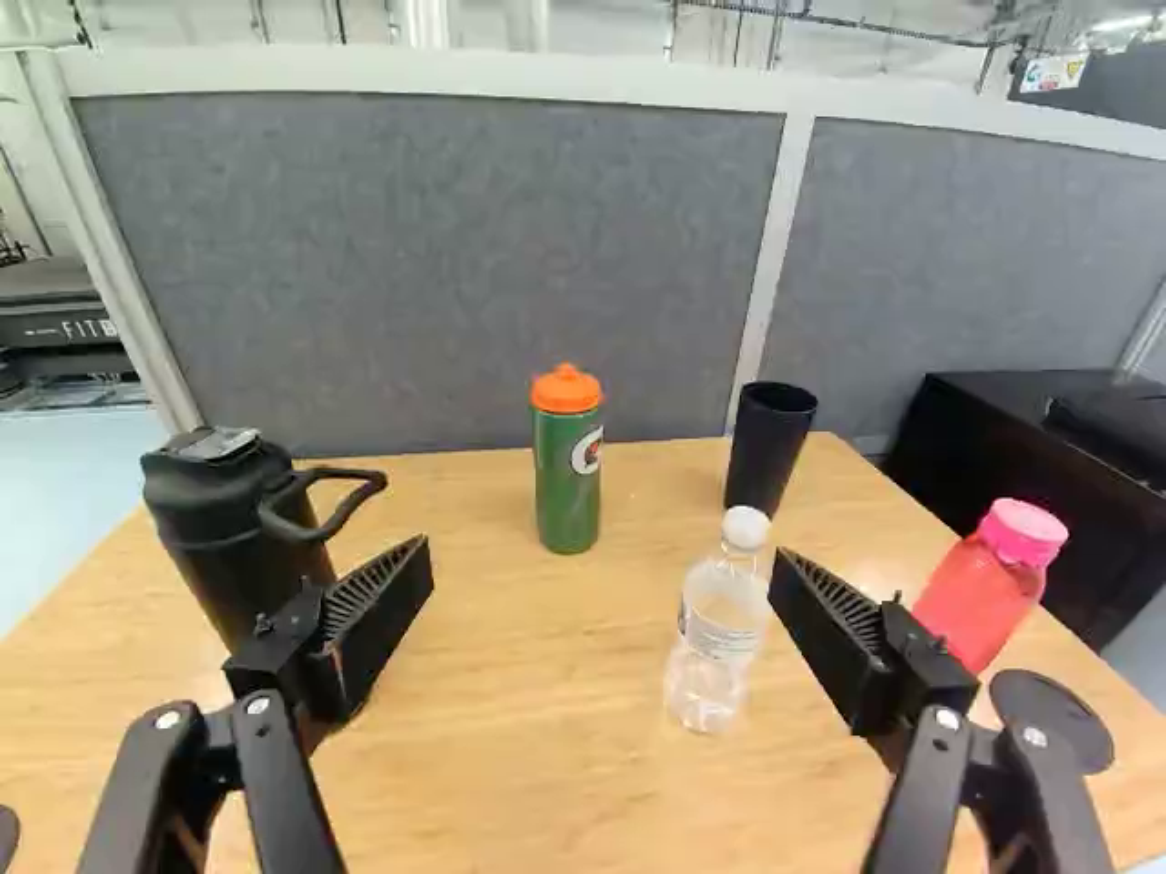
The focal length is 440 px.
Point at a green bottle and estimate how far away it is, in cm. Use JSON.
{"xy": [567, 477], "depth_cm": 46.1}
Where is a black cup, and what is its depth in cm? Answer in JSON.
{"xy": [769, 447], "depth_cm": 51.2}
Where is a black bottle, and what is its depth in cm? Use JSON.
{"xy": [237, 528], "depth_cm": 23.5}
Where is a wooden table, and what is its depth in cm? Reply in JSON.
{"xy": [529, 765], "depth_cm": 33.3}
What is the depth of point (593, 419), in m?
0.437
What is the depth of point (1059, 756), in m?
0.093
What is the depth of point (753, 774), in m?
0.332
